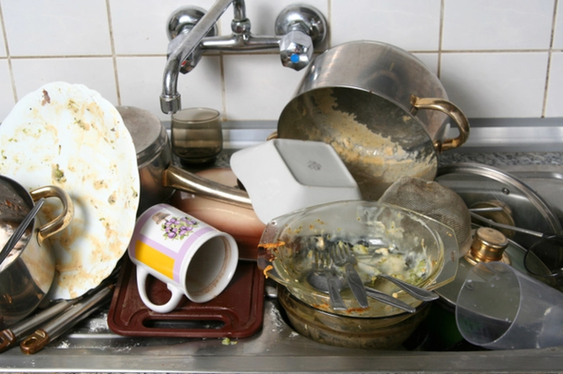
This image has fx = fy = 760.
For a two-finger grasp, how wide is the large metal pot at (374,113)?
23.7 cm
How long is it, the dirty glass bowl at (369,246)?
23.0 cm
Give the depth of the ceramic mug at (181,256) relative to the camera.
86.5 cm
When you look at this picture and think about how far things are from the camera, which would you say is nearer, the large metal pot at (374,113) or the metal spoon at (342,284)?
the metal spoon
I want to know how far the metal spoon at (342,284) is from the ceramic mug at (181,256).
18.6 cm
